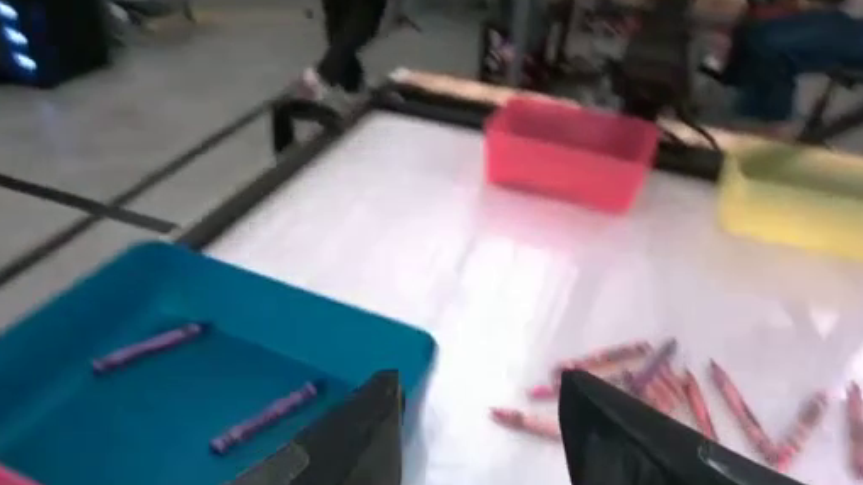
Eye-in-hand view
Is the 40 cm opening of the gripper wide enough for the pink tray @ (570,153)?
yes
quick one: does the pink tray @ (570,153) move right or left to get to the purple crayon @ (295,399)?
left
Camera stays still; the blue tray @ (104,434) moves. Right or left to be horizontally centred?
right
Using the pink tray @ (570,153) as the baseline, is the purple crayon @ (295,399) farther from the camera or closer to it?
closer
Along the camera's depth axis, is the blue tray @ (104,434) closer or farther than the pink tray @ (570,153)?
closer
